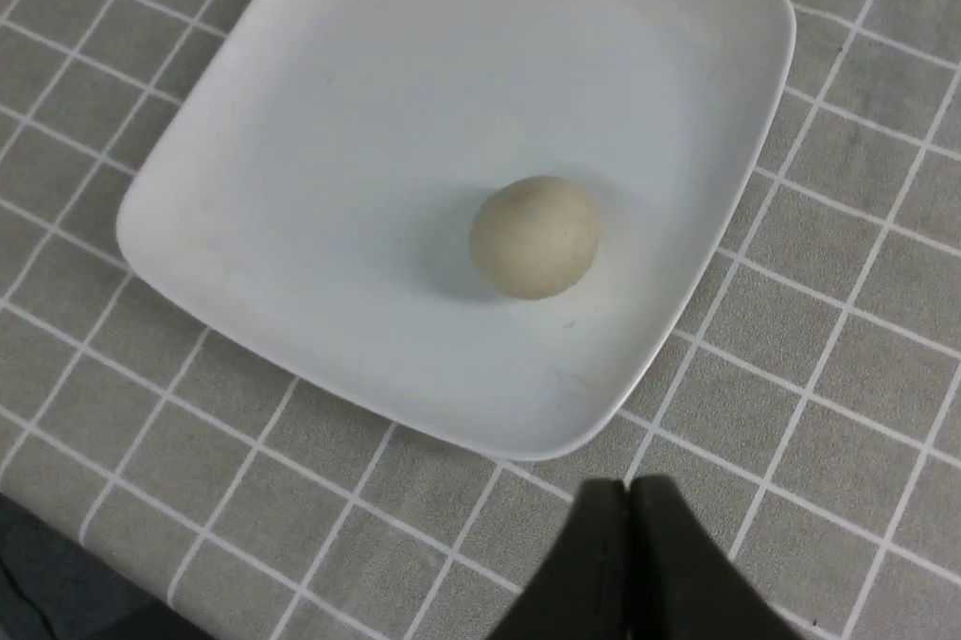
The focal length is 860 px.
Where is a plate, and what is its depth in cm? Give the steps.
Pixel: (412, 84)
Edges: (239, 23), (704, 266)
Size in the image = √((704 − 239)² + (266 − 23)²) = 525 px
Physical size ≈ 23.5 cm
Distance = focal length × physical size ÷ size in the image = 860 × 23.5 ÷ 525 = 38.5 cm
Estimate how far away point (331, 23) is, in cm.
40.1
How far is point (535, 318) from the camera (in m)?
0.352
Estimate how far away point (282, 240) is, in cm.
38.0
